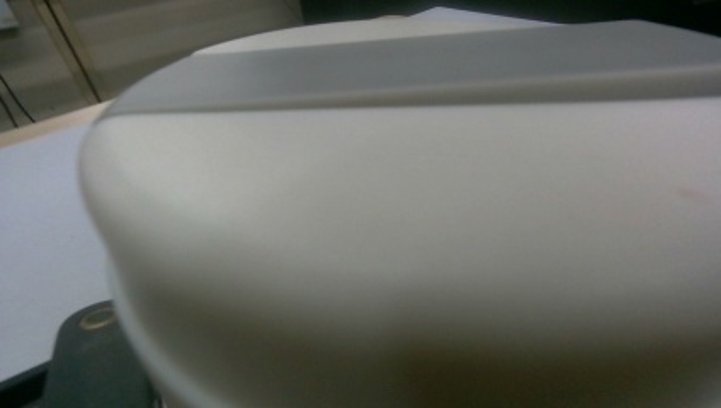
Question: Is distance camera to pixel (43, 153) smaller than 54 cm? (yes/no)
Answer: yes

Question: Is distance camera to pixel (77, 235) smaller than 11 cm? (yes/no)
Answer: no

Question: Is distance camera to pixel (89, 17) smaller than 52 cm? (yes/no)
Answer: no

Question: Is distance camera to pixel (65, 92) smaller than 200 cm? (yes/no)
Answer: yes

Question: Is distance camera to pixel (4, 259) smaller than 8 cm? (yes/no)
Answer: no

